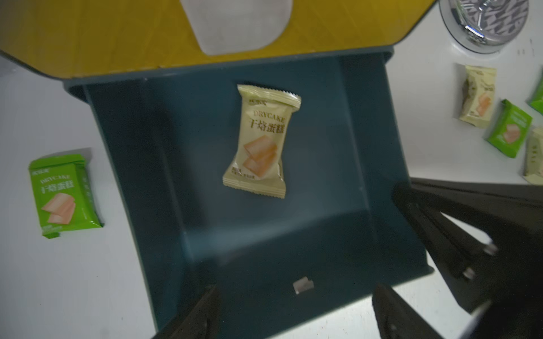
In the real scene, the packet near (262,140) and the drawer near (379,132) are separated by 10.7 centimeters, point to point.
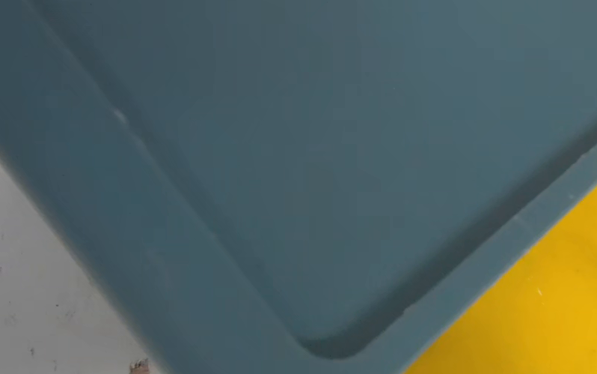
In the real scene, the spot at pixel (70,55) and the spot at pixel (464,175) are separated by 7.2 centimeters, point to point.
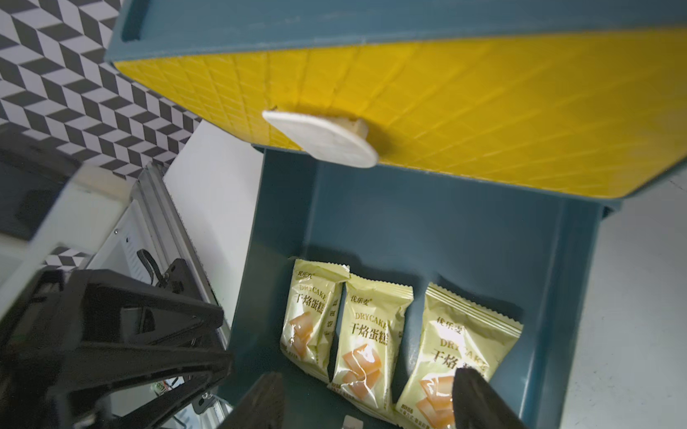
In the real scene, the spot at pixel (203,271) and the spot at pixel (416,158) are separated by 37.2 centimeters, point to point.
